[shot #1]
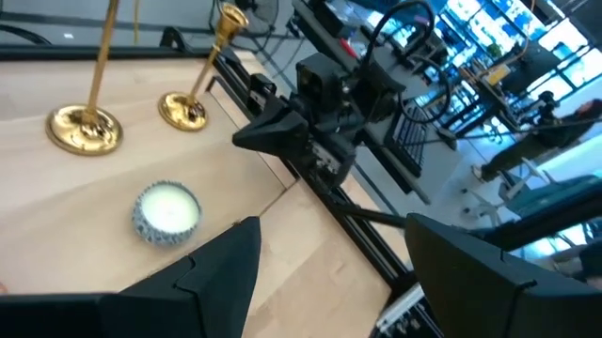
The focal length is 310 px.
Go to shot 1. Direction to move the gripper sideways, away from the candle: right.
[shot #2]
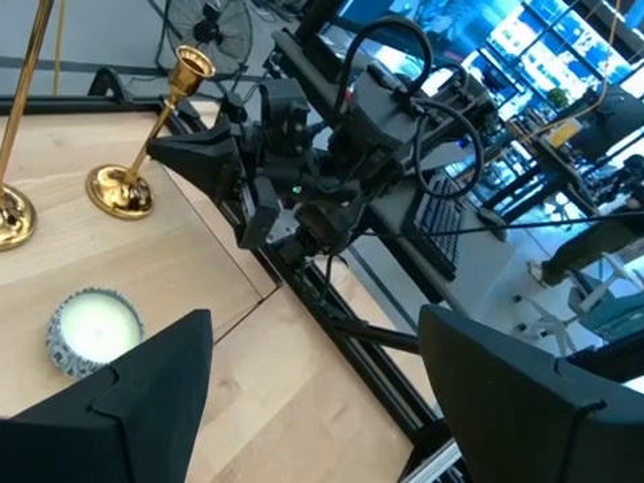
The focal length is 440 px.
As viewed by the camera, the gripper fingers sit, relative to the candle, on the right.
